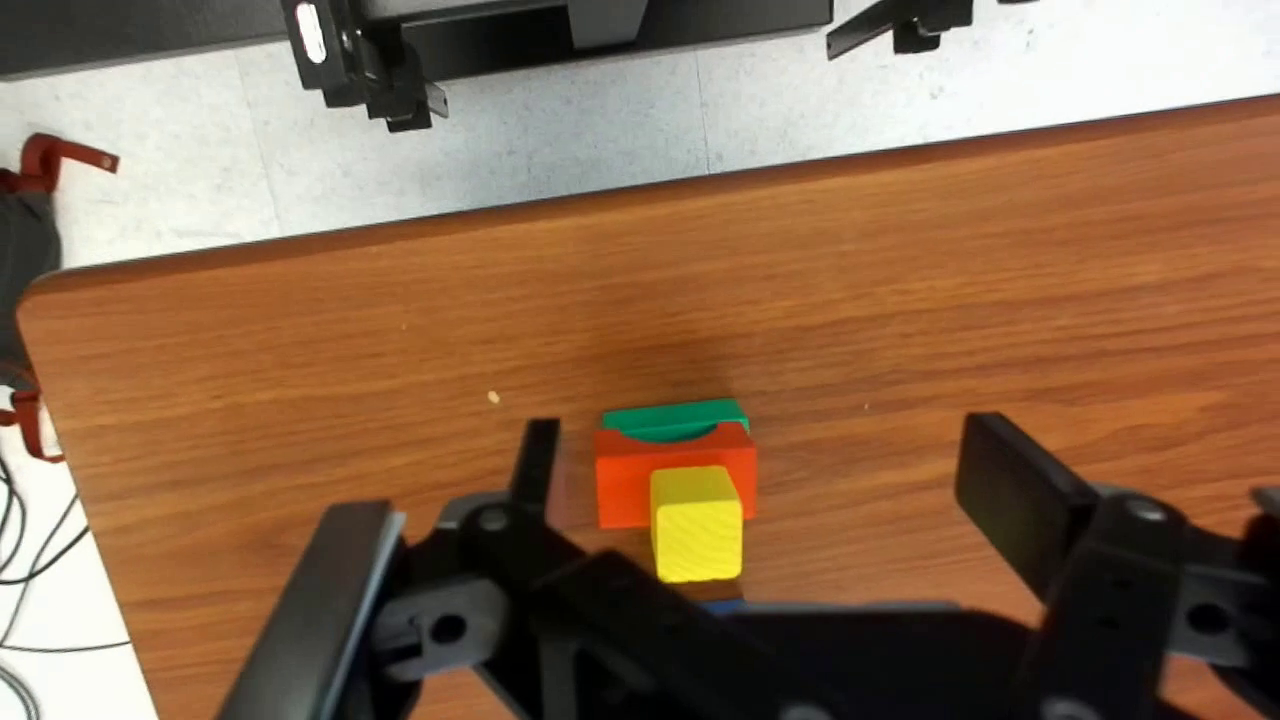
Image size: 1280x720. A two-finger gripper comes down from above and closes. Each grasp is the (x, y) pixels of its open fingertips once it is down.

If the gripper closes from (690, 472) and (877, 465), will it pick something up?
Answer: No

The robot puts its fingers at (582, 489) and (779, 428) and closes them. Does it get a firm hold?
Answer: Yes

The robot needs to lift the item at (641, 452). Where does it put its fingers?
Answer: [[587, 470], [794, 514]]

